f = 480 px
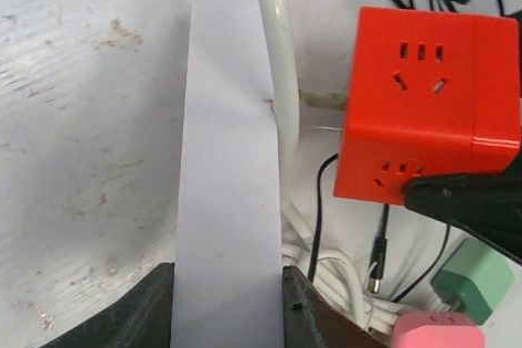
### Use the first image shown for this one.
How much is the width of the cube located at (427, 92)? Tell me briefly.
Around 0.059 metres across.

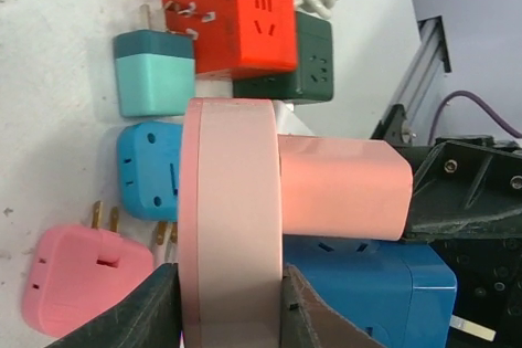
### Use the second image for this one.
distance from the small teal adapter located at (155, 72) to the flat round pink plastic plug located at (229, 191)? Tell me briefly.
Around 0.148 metres, point to point.

